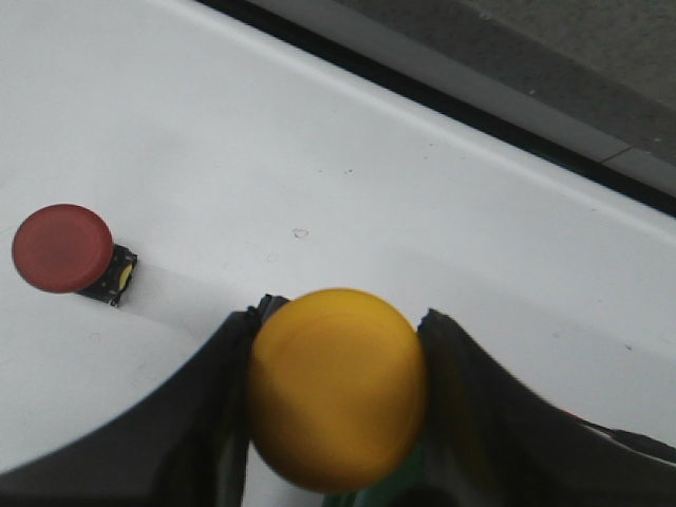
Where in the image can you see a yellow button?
[336, 389]

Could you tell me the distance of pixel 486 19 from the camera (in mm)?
267

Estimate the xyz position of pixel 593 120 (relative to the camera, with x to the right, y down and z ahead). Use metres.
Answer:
(0.152, -0.065, 0.312)

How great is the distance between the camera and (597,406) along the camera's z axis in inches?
13.22

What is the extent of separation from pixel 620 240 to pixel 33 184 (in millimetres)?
379

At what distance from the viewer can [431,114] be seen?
359 mm

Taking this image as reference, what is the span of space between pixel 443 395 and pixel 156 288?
0.23 m

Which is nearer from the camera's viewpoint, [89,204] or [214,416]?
[214,416]

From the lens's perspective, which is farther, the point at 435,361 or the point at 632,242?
the point at 632,242

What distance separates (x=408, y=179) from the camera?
0.34 m

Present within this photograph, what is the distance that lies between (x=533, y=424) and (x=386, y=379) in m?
0.04

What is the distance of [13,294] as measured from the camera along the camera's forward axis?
0.28 m

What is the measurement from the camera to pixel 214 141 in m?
0.32

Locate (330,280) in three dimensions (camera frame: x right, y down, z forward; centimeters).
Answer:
(-0.5, 3.1, 31.7)

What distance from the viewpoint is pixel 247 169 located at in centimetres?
32.1

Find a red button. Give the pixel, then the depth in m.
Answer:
(66,251), 0.218 m

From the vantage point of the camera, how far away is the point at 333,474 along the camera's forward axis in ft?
0.33

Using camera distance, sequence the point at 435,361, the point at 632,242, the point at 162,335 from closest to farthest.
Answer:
1. the point at 435,361
2. the point at 162,335
3. the point at 632,242

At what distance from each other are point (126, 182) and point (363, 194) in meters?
0.14
